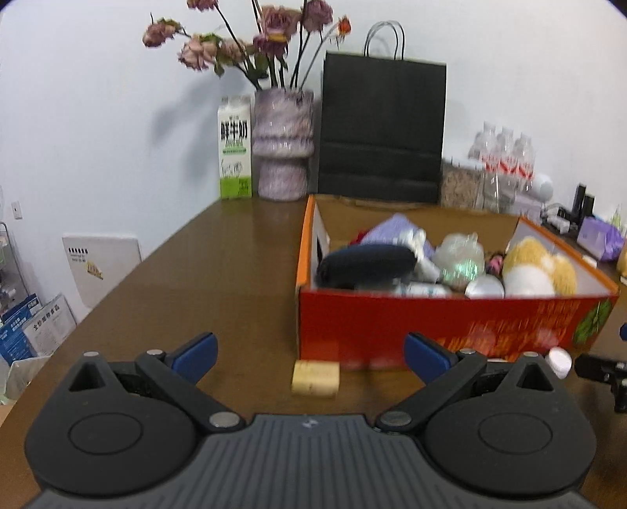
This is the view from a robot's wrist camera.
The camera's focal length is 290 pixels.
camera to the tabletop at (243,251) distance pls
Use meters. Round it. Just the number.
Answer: 0.40
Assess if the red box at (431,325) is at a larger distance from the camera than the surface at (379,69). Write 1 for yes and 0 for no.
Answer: 0
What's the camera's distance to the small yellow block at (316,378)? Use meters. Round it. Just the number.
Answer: 0.19
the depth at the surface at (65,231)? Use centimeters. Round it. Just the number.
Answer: 85
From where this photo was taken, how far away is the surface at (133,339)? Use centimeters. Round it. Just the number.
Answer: 23
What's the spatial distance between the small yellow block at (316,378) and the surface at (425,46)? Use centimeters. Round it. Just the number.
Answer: 74
